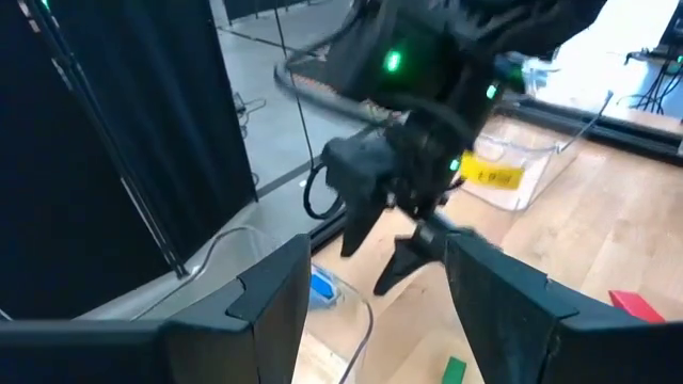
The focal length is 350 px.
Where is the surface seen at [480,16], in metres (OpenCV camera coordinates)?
(0.088, -0.115, 0.220)

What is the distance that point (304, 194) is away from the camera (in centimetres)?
157.2

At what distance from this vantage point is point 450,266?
10.1 centimetres

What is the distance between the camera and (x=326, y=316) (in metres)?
0.365

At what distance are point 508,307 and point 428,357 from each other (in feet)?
0.946

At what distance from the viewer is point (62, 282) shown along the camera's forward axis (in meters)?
1.212

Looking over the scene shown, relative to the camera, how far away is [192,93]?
1.286m

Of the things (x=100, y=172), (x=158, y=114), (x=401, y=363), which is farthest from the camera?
(x=158, y=114)

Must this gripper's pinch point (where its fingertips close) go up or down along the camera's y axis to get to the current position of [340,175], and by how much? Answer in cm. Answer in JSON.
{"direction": "up", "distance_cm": 3.4}

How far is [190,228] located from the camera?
148.6cm

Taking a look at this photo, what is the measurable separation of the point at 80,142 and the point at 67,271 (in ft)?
1.611

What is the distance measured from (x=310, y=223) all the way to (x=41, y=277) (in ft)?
3.404

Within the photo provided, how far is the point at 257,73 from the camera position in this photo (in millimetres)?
3666

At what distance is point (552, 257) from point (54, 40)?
122.5 centimetres

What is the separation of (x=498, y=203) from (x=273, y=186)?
163.8 centimetres

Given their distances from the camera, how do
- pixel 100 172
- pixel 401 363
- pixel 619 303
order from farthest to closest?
pixel 100 172 → pixel 619 303 → pixel 401 363

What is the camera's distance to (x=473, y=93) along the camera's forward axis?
23.6 cm

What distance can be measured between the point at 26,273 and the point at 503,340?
153.4 centimetres

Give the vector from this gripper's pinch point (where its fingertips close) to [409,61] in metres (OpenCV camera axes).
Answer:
(0.030, -0.101, 0.101)

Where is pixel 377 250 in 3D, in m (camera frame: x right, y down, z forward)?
(0.041, 0.068, 0.433)

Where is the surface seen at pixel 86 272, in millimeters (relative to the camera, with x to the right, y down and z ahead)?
(-937, 279, 1245)

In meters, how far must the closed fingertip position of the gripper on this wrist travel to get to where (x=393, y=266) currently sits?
0.187

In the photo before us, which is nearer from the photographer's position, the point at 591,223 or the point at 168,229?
the point at 591,223

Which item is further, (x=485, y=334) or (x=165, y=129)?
(x=165, y=129)

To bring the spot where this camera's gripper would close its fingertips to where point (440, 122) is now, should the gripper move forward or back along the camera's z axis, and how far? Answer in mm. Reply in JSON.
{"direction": "forward", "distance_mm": 135}

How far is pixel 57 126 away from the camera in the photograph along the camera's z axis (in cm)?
98.6
